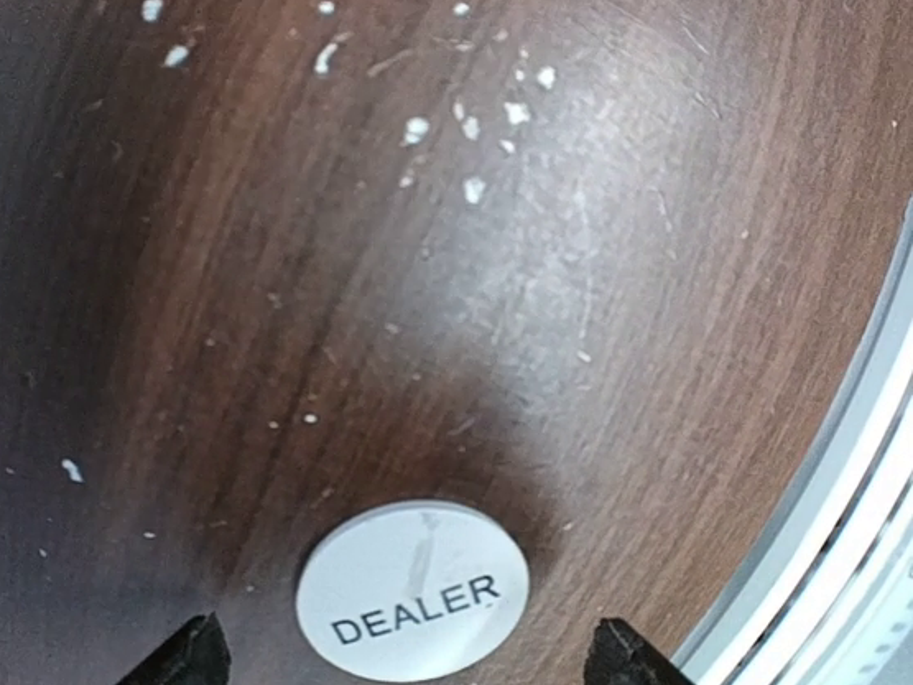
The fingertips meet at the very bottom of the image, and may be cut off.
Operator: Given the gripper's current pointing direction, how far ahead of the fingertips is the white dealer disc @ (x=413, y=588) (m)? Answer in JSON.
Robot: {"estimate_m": 0.013}
